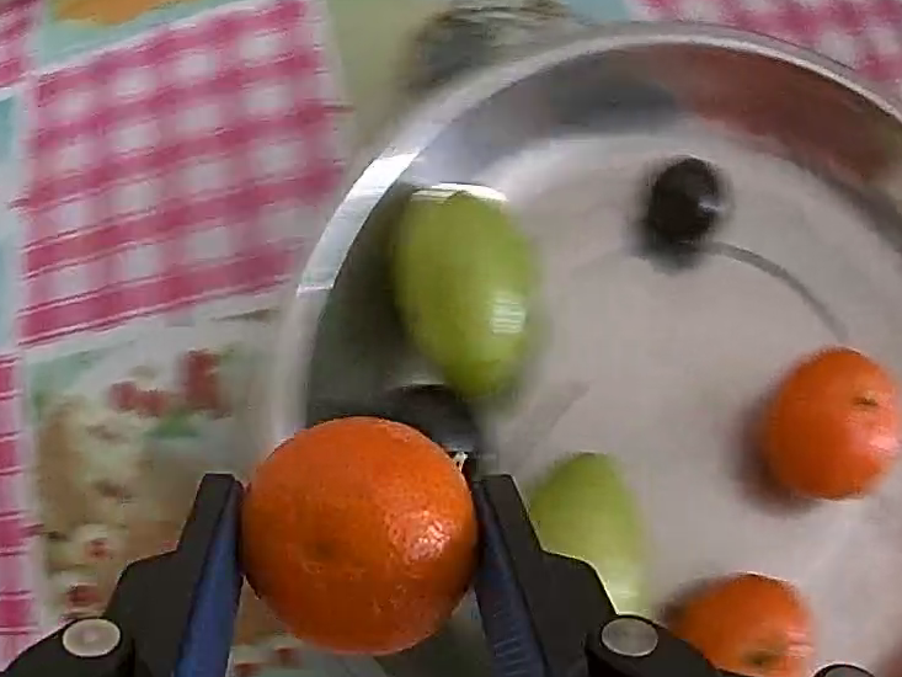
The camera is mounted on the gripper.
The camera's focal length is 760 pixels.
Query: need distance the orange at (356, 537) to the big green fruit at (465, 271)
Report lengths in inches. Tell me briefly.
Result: About 4.1 in, straight-line.
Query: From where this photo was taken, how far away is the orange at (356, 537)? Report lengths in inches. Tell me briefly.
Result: Around 3.9 in.
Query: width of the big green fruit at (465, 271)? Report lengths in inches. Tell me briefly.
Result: Best guess: 1.5 in.
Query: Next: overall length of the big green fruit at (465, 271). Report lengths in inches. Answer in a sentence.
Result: I make the big green fruit at (465, 271) about 2.1 in.
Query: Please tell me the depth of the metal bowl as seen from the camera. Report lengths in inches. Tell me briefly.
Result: About 7.9 in.
